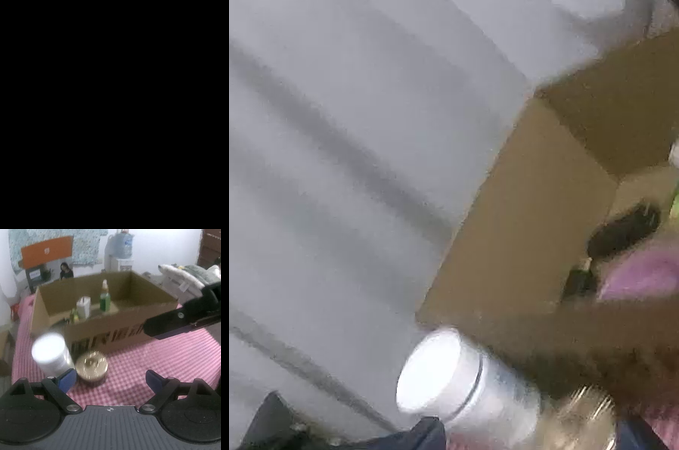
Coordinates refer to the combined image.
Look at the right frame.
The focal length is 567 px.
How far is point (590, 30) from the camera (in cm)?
149.9
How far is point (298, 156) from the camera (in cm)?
121.1
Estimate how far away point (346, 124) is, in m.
1.28
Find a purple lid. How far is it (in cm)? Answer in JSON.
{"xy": [650, 275], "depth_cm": 37.1}
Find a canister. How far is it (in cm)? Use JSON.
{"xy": [461, 385], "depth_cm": 30.0}
